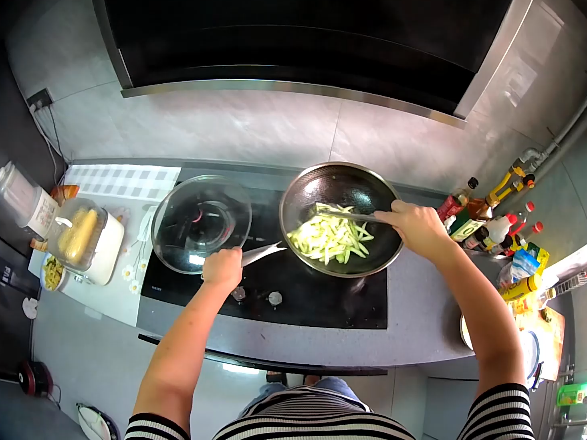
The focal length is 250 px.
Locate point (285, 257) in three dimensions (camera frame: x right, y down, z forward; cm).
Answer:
(-2.4, 10.4, 67.7)

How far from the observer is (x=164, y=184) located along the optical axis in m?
0.845

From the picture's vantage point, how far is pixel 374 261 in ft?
2.018

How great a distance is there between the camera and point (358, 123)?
25.36 inches

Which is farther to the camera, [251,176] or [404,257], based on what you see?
[251,176]

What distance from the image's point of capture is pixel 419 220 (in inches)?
14.36

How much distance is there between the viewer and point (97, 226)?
0.594m

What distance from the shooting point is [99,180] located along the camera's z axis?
33.79 inches

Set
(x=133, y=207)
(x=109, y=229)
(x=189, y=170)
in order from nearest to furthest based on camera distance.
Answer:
(x=109, y=229), (x=133, y=207), (x=189, y=170)

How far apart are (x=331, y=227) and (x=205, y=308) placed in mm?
383

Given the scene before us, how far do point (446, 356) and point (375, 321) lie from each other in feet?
0.922

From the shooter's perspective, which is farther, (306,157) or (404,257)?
(306,157)

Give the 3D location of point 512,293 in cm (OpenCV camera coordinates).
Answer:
(70.9, 24.1, 53.7)

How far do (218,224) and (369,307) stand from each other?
502 millimetres

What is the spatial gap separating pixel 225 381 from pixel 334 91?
1569 mm

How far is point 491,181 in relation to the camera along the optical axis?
0.707 meters

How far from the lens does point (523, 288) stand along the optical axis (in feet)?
1.620

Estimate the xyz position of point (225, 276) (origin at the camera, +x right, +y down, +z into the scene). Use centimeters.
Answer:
(-13.3, 10.9, 46.0)

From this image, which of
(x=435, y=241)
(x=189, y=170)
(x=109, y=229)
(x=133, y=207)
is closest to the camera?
(x=435, y=241)

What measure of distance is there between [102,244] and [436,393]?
183.8 cm

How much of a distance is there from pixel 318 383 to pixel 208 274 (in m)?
0.611

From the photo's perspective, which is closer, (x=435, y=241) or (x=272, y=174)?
(x=435, y=241)

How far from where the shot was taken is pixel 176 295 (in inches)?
25.54
